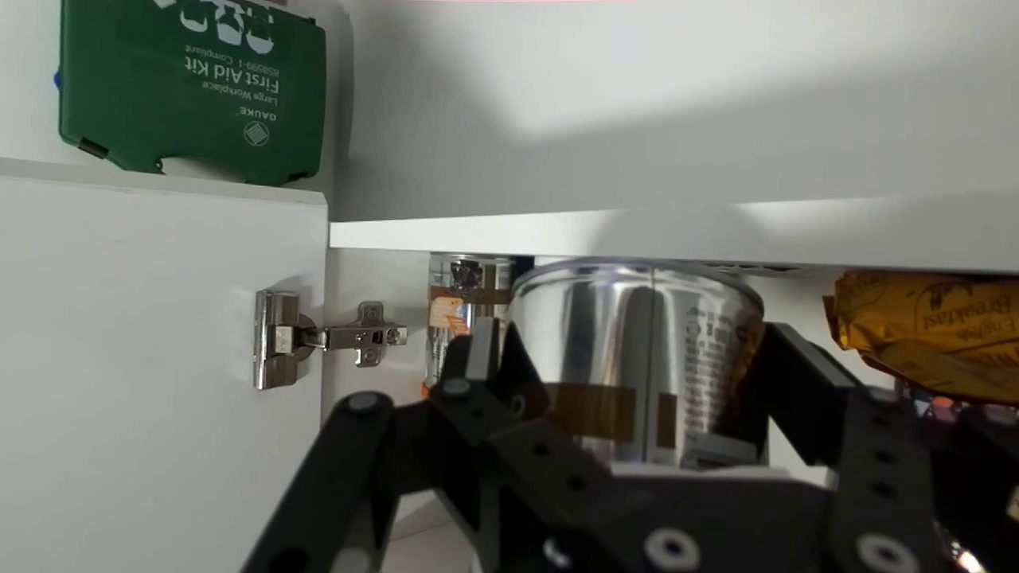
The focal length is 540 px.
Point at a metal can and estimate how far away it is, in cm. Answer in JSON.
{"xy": [638, 329], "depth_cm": 13.4}
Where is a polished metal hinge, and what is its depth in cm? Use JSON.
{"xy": [288, 335], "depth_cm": 37.4}
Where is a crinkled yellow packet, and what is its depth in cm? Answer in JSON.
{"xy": [928, 325], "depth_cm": 19.1}
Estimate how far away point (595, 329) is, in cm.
13.6
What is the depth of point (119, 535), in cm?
33.6
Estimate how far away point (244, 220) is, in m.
0.366
